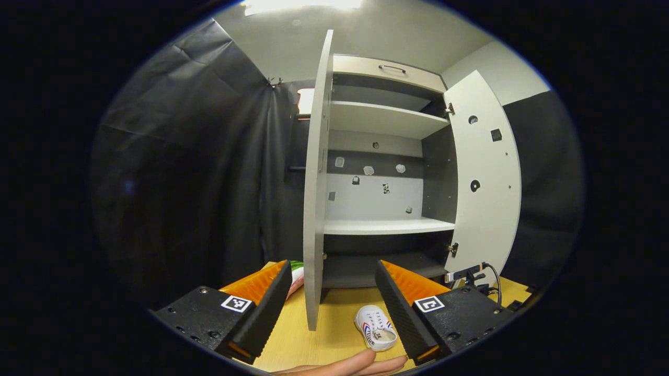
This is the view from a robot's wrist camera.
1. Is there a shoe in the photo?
Yes, there is a light-coloured shoe in front of the cabinet.
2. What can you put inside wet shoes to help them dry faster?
Crumpled newspaper
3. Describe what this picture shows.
A wide-angle view past two black and orange gripper fingers shows an open cabinet with shelves, a shoe and part of a person's hand on a yellowish surface, and black sheeting around the sides.
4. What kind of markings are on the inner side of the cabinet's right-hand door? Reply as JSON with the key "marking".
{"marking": "small dark patches"}
5. I'd like the distance from the camera to pixel x=219, y=178. Reply in plain English.
Estimated at 62.5 cm.
